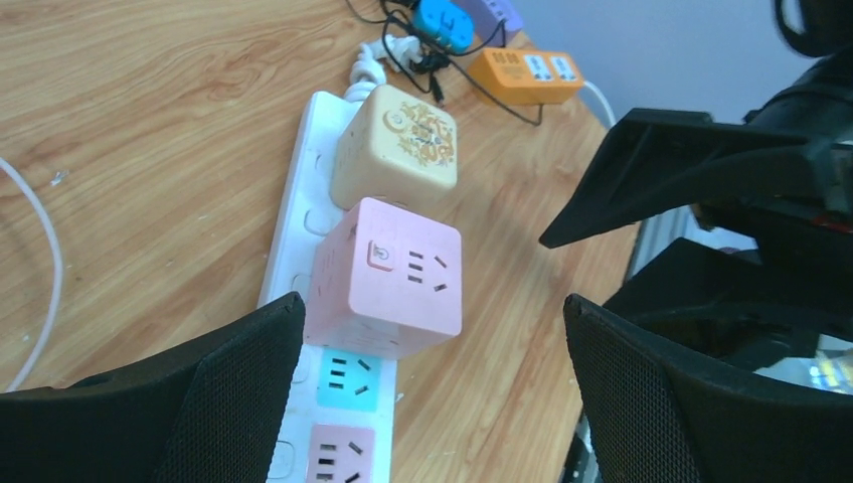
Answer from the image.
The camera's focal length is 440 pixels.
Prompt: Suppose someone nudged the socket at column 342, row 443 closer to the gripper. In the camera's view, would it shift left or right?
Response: right

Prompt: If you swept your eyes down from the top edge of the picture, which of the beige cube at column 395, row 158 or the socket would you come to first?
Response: the beige cube

